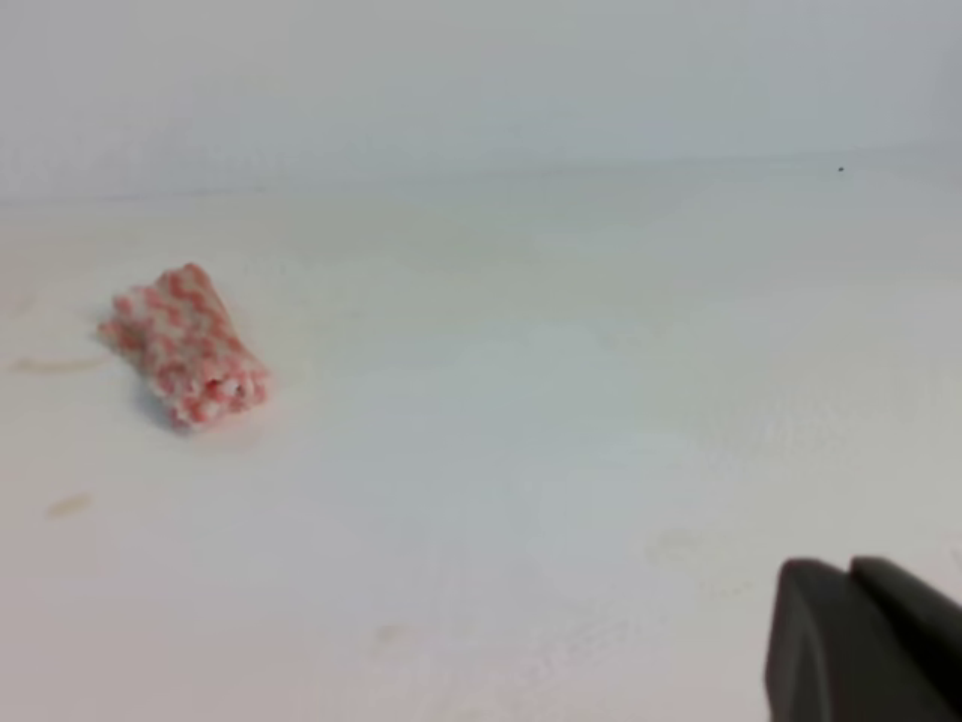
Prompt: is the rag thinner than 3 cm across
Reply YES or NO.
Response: NO.

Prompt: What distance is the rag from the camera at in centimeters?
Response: 40.8 cm.

